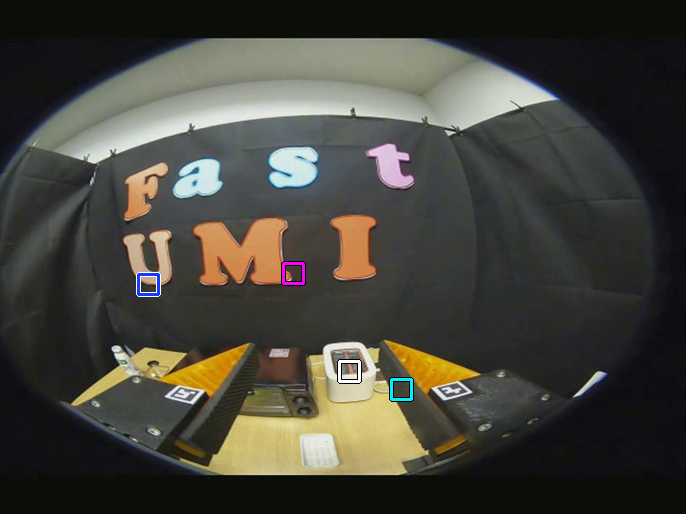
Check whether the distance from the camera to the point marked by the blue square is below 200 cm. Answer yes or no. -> Yes.
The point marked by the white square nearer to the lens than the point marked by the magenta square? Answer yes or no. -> Yes.
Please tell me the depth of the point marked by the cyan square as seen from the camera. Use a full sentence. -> The range from the camera to the point marked by the cyan square is 10.2 cm.
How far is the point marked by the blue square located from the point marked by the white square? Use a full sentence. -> The straight-line distance between the point marked by the blue square and the point marked by the white square is 91.8 cm.
